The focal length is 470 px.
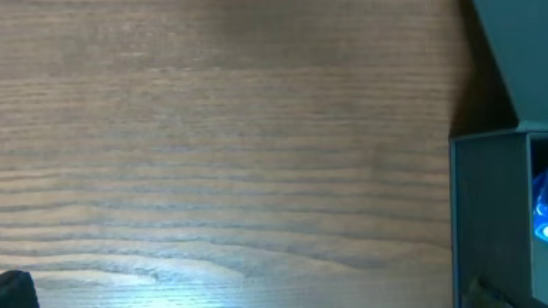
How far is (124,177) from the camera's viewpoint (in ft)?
1.021

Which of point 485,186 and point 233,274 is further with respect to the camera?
point 233,274

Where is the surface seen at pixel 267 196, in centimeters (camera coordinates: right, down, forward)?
(-0.5, 2.9, 32.0)

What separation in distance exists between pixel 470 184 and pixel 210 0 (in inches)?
8.44

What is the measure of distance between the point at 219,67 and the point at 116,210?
0.120 m

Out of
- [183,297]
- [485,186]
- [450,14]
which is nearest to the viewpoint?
[485,186]

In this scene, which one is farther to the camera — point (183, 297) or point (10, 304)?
point (183, 297)

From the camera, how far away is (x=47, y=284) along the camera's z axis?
30.5 centimetres

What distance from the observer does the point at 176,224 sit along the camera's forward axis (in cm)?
31.4

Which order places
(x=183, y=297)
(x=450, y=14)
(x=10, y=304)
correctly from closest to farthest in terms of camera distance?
1. (x=10, y=304)
2. (x=183, y=297)
3. (x=450, y=14)

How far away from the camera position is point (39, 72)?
307mm

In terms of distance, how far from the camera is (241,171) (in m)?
0.319

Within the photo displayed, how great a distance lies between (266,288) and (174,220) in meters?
0.077

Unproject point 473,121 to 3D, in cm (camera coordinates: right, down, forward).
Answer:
(14.0, -2.3, 33.6)

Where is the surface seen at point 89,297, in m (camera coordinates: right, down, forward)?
(-0.124, 0.096, 0.307)

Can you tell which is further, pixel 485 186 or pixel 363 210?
pixel 363 210

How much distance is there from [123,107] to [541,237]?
289 millimetres

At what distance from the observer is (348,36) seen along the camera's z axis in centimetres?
32.9

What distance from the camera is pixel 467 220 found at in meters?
0.315

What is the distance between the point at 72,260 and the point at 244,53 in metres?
0.183

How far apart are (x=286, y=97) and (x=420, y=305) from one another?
17.1 cm

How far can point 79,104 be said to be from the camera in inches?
12.17

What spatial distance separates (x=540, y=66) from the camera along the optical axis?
0.272 m
